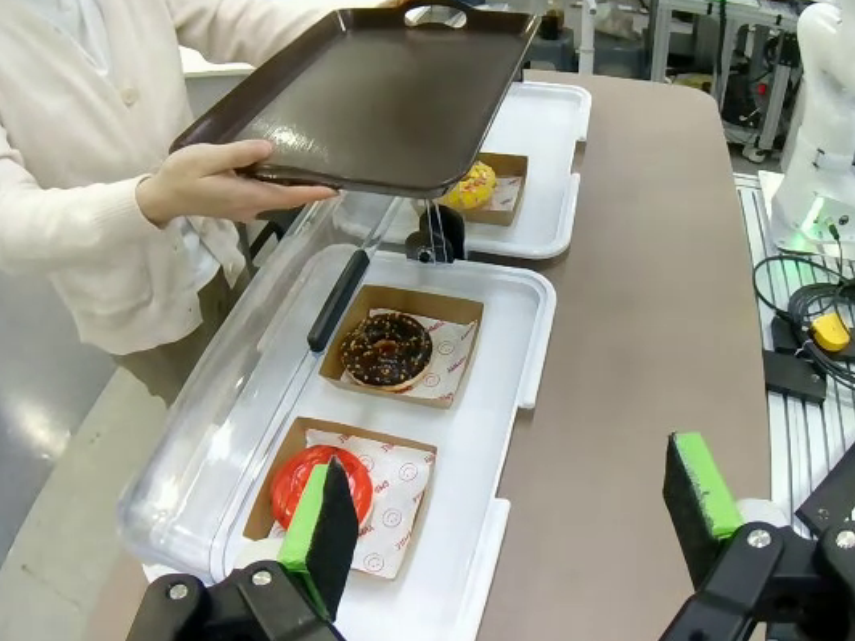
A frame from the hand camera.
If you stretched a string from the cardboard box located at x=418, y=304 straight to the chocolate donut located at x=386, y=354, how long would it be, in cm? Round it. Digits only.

8

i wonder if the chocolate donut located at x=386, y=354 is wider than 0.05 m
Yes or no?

Yes

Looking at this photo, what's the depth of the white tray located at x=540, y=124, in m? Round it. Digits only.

0.92

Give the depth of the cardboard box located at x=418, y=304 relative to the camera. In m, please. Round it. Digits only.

0.64

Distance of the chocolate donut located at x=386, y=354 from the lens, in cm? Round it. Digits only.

59

